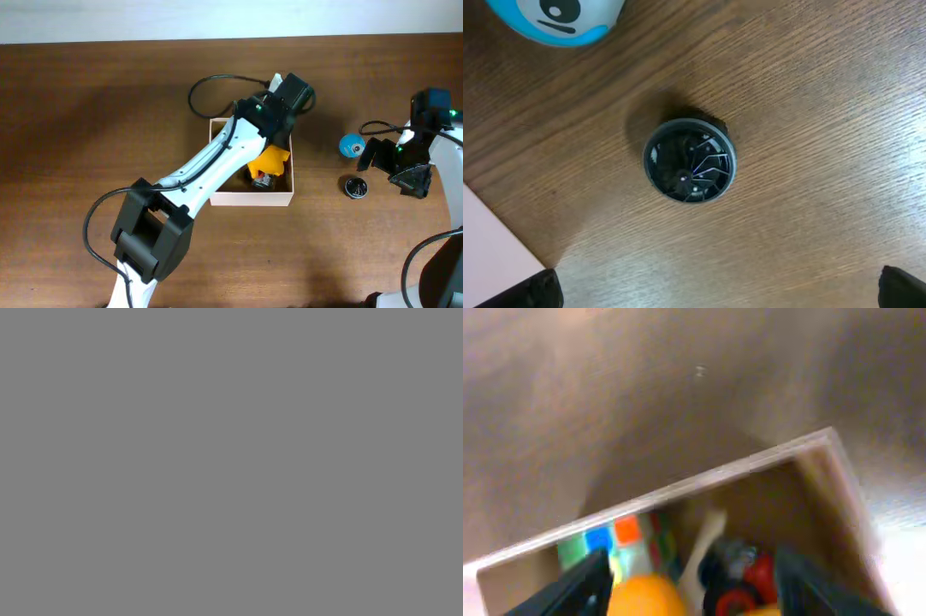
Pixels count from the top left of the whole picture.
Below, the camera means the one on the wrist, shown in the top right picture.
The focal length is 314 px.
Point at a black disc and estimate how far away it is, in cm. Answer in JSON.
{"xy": [690, 161], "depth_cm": 16.9}
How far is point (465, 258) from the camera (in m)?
0.26
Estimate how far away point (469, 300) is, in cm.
29.0
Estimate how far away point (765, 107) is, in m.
0.18
